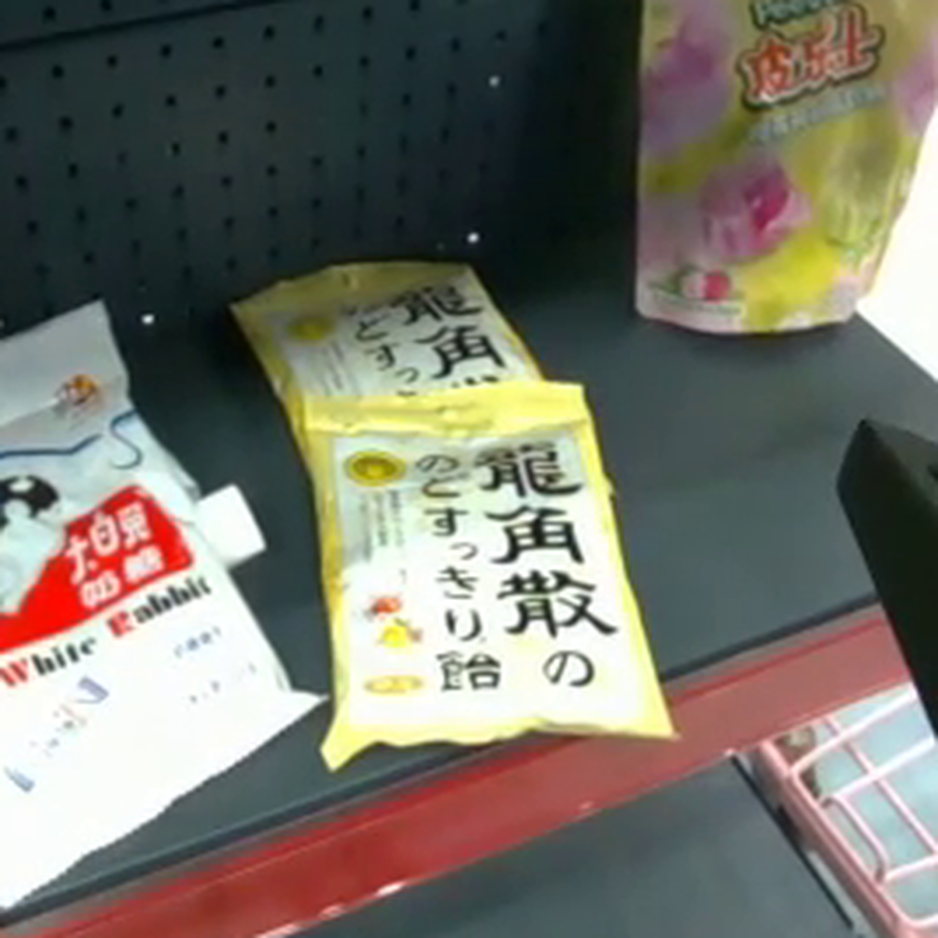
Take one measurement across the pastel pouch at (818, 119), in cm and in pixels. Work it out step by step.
Actual size ≈ 15.2 cm
Edge pixels: (638, 119), (932, 119)
Apparent size = 932 - 638 = 294 px
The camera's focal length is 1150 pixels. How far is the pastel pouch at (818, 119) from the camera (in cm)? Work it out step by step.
Depth = focal length * actual size / apparent size = 1150 * 15.2 / 294 = 59.5 cm
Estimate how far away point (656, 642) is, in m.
0.478
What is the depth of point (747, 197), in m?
0.575
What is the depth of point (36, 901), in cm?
40.2
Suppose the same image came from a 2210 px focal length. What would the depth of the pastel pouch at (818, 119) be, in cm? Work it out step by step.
Depth = focal length * actual size / apparent size = 2210 * 15.2 / 294 = 114.3 cm
